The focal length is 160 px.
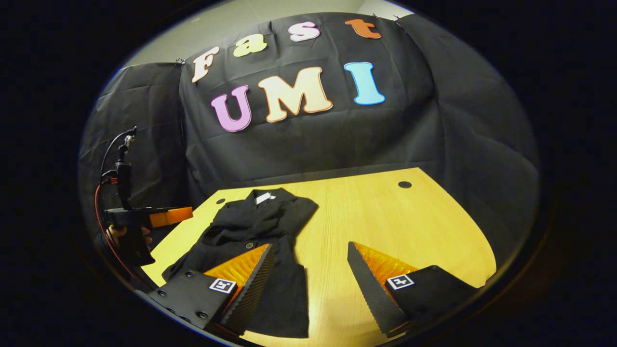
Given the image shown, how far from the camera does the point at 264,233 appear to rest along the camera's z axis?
0.411 metres

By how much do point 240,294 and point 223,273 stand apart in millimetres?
28

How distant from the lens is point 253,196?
2.175 ft

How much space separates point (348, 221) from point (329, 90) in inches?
27.92

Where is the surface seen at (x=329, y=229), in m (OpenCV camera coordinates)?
(0.064, 0.122, 0.404)

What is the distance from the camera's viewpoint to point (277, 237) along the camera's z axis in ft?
1.341

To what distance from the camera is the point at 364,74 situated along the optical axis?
567 mm

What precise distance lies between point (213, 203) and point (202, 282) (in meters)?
0.769

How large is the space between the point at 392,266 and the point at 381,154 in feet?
2.775

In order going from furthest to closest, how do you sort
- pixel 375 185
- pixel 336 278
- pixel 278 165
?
pixel 278 165 > pixel 375 185 > pixel 336 278

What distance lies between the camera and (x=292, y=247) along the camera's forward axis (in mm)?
363

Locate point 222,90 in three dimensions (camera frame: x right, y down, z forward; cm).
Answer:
(-52.7, -70.6, 72.5)

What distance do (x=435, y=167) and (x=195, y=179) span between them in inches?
65.15

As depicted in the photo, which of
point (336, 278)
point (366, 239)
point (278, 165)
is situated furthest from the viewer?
point (278, 165)

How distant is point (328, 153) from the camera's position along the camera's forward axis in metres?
0.849

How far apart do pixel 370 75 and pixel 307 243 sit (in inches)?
35.14

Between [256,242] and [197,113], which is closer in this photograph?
[256,242]

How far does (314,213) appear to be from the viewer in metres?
0.494

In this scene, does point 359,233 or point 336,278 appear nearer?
point 336,278

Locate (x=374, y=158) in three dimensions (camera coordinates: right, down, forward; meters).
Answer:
(0.388, -0.194, 0.820)

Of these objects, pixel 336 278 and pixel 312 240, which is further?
pixel 312 240

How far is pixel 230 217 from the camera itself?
499mm

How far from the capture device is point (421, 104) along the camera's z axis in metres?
0.582
